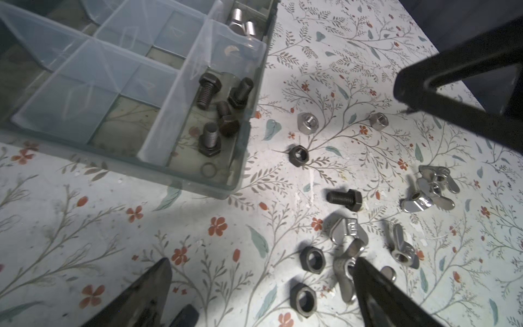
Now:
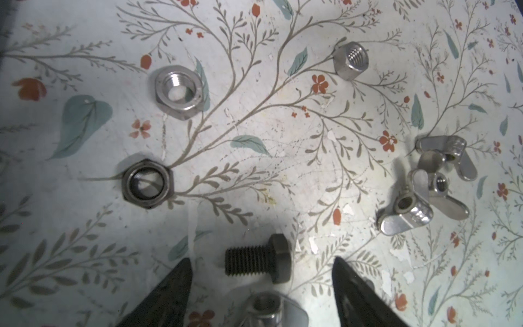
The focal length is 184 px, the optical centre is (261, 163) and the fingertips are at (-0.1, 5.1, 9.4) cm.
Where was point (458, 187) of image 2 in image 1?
[448, 195]
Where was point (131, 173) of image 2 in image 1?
[295, 149]
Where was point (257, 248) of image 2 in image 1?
[343, 192]
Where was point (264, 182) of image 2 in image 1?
[340, 168]
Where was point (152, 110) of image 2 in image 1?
[295, 129]
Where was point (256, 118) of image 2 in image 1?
[335, 140]
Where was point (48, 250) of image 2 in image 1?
[262, 173]
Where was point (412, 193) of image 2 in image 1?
[419, 190]
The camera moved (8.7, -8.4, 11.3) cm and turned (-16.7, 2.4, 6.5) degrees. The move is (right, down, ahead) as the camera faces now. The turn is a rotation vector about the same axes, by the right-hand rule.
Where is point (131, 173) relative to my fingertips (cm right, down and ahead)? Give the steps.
In image 1: (295, 149)
Lens distortion: small
Corrected for the turn = (295, 149) rotated by (16.7, -2.4, -6.5) degrees = (284, 89)
Parallax in x = 284 - 131 = 153 px
Pixels from centre = 284 - 261 = 23 px
Depth = (focal length * move right - pixels from centre * move ahead) / parallax = (184 * 8.7 - 23 * 11.3) / 153 = (1600.8 - 259.9) / 153 = 1340.9 / 153 = 8.8 cm
Right of the camera = (x - centre x) * depth / focal length = (131 - 261) * 8.8 / 184 = -6.2 cm
Down from the camera = (y - centre y) * depth / focal length = (173 - 163) * 8.8 / 184 = 0.5 cm
From the fingertips = (right, down, depth) - fingertips = (-6.2, 0.5, 8.8) - (-0.1, 5.1, 9.4) = (-6.1, -4.6, -0.6) cm
Between the fingers? no
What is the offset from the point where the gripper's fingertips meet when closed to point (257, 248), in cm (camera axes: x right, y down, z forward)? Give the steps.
In image 1: (343, 192)
Lens distortion: small
Corrected for the turn = (343, 192) rotated by (16.7, -2.4, -6.5) degrees = (334, 129)
Parallax in y = 129 - 248 = -119 px
Pixels from centre = 129 - 163 = -34 px
Depth = (focal length * move down - pixels from centre * move ahead) / parallax = (184 * (-8.4) - (-34) * 11.3) / (-119) = (-1545.6 - (-384.2)) / (-119) = -1161.4 / (-119) = 9.8 cm
Right of the camera ≈ -0.3 cm
Down from the camera ≈ 4.3 cm
From the fingertips = (right, down, depth) - fingertips = (-0.3, 4.3, 9.8) - (-0.1, 5.1, 9.4) = (-0.2, -0.8, 0.4) cm
Between the fingers? maybe
